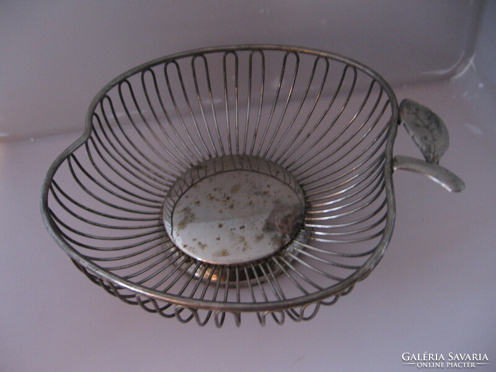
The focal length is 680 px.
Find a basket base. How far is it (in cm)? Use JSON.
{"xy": [233, 210], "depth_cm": 45.3}
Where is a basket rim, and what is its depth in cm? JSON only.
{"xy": [234, 304], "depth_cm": 34.5}
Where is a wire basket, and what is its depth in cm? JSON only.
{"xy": [237, 181], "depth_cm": 46.8}
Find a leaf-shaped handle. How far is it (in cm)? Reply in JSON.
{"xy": [425, 129], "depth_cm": 39.6}
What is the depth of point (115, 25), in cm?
48.4
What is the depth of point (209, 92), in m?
0.52
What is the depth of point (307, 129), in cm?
51.5
